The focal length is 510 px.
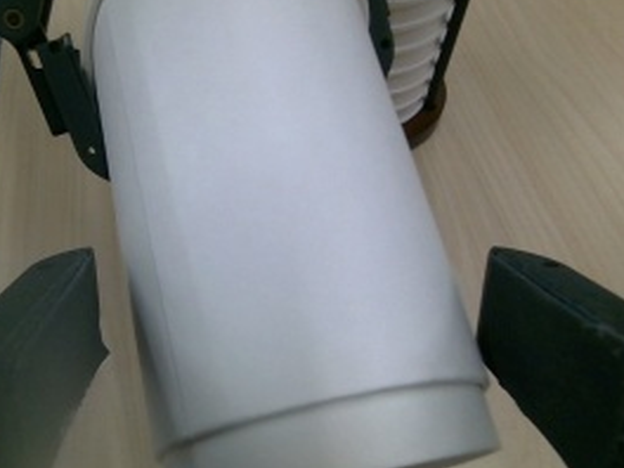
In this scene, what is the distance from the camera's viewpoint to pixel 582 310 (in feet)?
0.25

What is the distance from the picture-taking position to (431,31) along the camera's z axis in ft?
0.87

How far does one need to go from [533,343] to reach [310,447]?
0.127ft

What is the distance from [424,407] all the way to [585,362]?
0.03 meters

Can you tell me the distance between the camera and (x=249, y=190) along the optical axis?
0.313ft

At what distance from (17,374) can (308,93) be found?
0.242 ft

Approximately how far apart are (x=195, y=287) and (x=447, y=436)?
1.98 inches

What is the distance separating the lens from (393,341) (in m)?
0.09

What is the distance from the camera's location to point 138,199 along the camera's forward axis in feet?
0.34

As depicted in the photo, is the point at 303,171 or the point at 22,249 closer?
the point at 303,171

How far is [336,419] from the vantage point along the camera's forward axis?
8.3cm

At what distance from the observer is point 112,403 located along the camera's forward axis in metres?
0.23

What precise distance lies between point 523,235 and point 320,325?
227 mm

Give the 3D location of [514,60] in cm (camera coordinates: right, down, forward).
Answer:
(13.1, -11.4, 36.1)

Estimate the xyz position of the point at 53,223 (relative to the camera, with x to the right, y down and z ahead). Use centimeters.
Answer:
(-14.8, -0.6, 27.6)

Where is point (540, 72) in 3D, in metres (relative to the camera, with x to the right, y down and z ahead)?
(0.145, -0.104, 0.355)

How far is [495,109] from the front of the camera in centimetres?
33.5

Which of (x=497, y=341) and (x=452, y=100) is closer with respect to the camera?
(x=497, y=341)

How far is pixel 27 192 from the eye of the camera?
0.943ft

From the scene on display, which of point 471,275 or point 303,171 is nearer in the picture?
point 303,171

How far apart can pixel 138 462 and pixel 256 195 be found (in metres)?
0.17

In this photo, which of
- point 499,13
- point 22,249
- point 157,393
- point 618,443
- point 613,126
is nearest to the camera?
point 618,443

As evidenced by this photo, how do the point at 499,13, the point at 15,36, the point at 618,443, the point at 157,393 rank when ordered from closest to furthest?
1. the point at 618,443
2. the point at 157,393
3. the point at 15,36
4. the point at 499,13
